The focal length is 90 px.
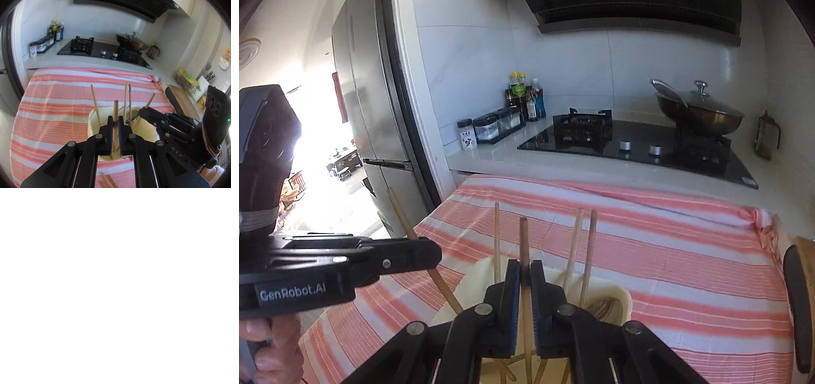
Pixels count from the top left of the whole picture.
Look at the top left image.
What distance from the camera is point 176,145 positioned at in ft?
0.249

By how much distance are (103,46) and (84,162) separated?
2.839 feet

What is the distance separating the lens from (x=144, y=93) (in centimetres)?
50.5

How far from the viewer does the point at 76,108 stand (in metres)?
0.320

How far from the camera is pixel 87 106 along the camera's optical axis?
0.341 meters

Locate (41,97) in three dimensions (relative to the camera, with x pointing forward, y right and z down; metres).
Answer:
(0.293, -0.319, 0.009)

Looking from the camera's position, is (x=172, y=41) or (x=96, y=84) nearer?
(x=96, y=84)

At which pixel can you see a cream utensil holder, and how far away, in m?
(144,130), 0.235 m

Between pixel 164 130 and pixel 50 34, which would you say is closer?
pixel 164 130

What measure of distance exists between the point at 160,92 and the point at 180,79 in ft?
1.113

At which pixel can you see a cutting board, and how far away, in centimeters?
[183, 101], 47.2 centimeters

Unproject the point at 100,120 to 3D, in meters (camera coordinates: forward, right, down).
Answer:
(0.214, -0.035, 0.062)

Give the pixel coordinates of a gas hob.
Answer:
[101, 50]

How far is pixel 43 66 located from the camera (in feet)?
1.277

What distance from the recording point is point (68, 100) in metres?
0.331

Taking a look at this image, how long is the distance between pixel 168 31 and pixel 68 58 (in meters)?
1.078

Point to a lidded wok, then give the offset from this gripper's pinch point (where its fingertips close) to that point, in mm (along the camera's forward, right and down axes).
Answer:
[131,41], offset (439, 126, -434)

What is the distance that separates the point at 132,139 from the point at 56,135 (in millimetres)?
274

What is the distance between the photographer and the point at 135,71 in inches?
22.11

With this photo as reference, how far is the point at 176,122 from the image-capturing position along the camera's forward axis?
0.128 m

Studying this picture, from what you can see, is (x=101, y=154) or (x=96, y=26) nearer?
(x=101, y=154)

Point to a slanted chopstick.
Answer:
(150, 100)
